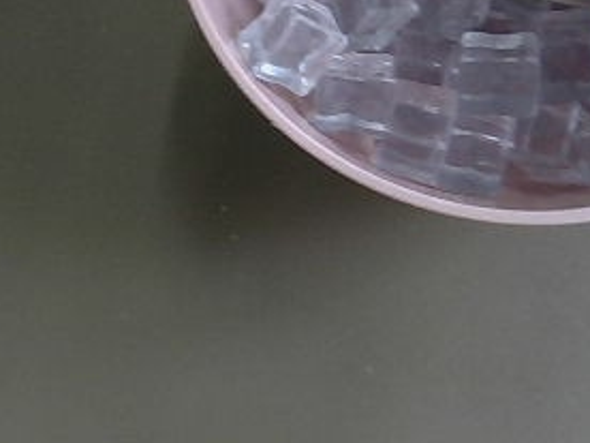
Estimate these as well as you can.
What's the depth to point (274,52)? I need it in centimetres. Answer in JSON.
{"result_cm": 30}
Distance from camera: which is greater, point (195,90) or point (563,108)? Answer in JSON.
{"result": "point (195,90)"}
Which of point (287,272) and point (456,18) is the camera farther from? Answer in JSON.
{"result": "point (287,272)"}
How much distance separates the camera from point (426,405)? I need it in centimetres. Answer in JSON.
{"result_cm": 35}
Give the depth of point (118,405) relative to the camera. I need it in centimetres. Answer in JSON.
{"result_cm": 35}
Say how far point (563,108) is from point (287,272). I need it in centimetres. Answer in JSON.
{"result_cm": 11}
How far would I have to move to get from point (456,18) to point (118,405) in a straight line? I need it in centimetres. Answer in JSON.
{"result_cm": 18}
